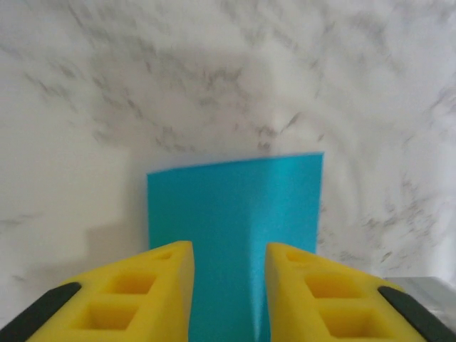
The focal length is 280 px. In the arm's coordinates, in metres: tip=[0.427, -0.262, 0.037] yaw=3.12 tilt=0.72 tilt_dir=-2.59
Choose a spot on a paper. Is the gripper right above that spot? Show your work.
Paper: at (235, 206)
Going straight down, the gripper lands at: (199, 237)
Gap right in the picture ≈ 0.017 m
Gap up in the picture ≈ 0.010 m
Picture right, in the arm's axes = (cos(yaw), sin(yaw)) = (cos(3.12), sin(3.12)) = (-1.000, 0.022)
Picture up, in the arm's axes = (-sin(yaw), cos(yaw)) = (-0.022, -1.000)
Move = gap right × picture right + gap up × picture up = 0.017 × (-1.000, 0.022) + 0.010 × (-0.022, -1.000) = (-0.017, -0.010) m
Goal = tip + move = (0.427, -0.262) + (-0.017, -0.010) = (0.410, -0.272) m
Length of the move = √((-0.017)² + (-0.010)²) = 0.01972 m
Lined up (within 0.02 m)? 0.01972 < 0.02, so yes
